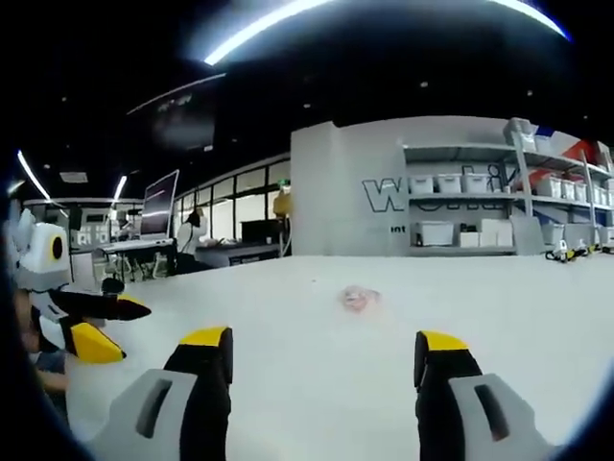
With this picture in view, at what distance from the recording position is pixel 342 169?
2.82 metres

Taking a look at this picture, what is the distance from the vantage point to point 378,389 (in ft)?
0.45

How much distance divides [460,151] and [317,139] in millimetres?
2045

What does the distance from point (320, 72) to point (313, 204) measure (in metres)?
1.83

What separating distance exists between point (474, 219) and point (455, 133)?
1266 mm

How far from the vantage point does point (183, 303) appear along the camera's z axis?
353mm

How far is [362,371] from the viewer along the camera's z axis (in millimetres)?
169

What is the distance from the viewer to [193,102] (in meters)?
0.53

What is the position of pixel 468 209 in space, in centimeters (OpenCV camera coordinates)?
(201.2, -38.9, 217.0)

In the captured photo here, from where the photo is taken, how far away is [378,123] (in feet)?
8.62

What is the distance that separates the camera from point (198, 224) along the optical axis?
212.1 cm

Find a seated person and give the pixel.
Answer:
[192,235]

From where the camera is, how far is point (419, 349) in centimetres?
9.0

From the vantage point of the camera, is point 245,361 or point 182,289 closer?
point 245,361

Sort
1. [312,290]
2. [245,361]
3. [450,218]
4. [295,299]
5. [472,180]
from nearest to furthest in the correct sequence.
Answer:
[245,361]
[295,299]
[312,290]
[472,180]
[450,218]

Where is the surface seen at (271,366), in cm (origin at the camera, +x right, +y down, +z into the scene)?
(-5.0, 13.5, 18.1)

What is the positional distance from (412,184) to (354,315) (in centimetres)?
211.5

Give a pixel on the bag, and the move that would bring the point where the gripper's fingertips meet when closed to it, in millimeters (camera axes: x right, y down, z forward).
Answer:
(360, 298), offset (72, 64, 264)

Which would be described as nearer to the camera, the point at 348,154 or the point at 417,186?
the point at 417,186
